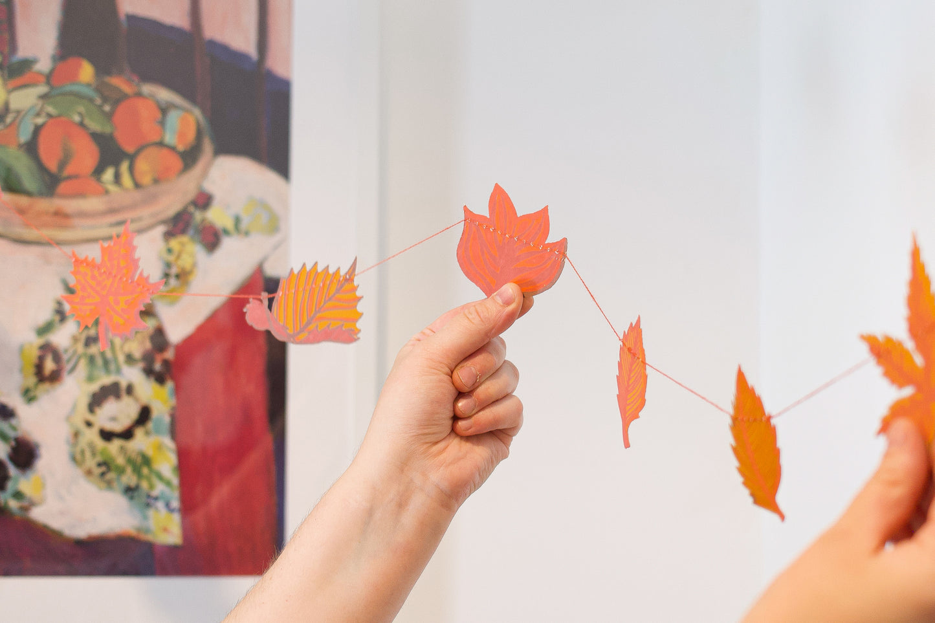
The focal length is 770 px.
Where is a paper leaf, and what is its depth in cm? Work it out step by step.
Location: (754, 446)
Edges: (737, 367), (779, 517)
Size in the image = sqrt((779 - 737)^2 + (517 - 367)^2) = 156 px
Real size ≈ 9.5 cm
Depth = focal length * real size / size in the image = 770 * 9.5 / 156 = 46.9 cm
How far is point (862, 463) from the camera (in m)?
0.620
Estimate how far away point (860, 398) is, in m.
0.620
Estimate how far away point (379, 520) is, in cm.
61.1
